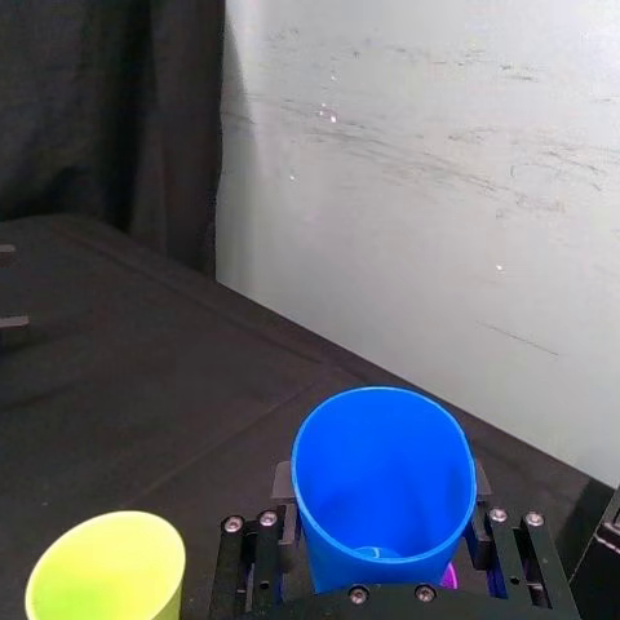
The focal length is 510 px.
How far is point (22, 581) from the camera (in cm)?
29.6
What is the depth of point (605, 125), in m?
0.552
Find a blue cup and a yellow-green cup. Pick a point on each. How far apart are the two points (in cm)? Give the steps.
Blue cup: at (382, 459), depth ~ 18.5 cm
Yellow-green cup: at (115, 567), depth ~ 25.3 cm
Difference across the image ~ 14.9 cm
Depth difference = 25.3 - 18.5 = 6.8 cm
Straight-line distance = sqrt(difference across the image**2 + depth difference**2) = sqrt(14.9**2 + 6.8**2) = 16.4 cm
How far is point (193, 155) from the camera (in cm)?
83.1
